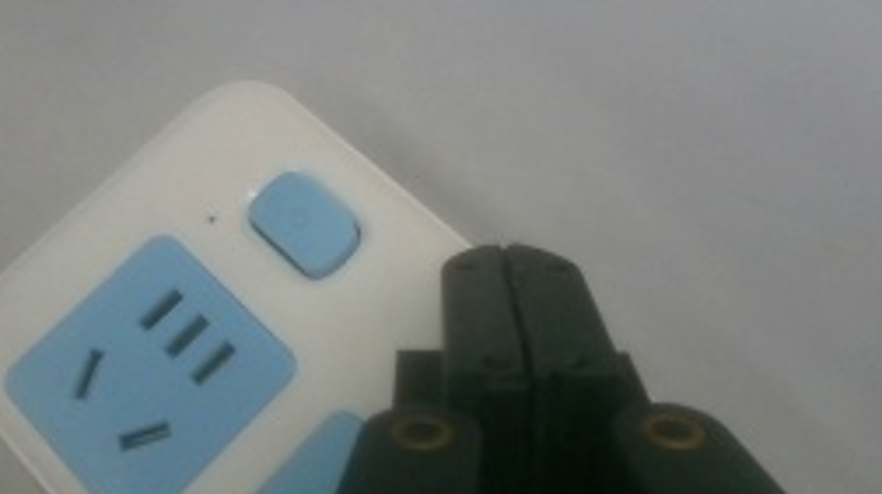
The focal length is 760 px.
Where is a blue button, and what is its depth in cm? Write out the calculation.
Pixel: (306, 225)
Opposite edges: (281, 251), (332, 193)
Size in the image = √((332 - 281)² + (251 - 193)²) = 77 px
Actual size ≈ 1.2 cm
Distance from the camera = focal length · actual size / size in the image = 760 · 1.2 / 77 = 11.8 cm
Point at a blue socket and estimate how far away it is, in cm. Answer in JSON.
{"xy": [152, 373], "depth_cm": 11.5}
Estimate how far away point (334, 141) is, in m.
0.128
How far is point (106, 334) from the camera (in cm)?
11.8
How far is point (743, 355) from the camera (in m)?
0.142
